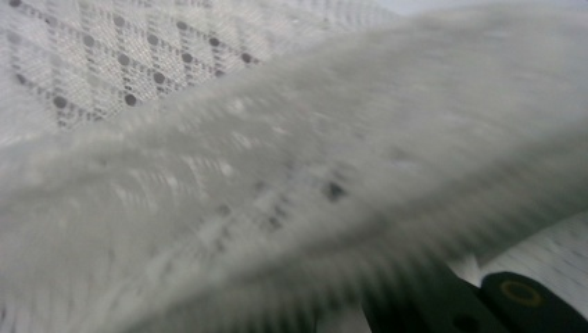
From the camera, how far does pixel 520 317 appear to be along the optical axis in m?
0.049

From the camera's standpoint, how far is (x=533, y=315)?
1.94 inches

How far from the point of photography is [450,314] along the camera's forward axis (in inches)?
1.82

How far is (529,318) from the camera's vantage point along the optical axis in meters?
0.049

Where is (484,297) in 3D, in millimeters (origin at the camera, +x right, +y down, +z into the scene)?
(34, 24, 54)

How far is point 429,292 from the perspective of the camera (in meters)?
0.052

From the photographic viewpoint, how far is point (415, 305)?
0.162ft

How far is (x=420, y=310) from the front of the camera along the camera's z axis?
48 millimetres

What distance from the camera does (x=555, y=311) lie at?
0.164 feet

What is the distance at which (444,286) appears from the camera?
0.174 ft
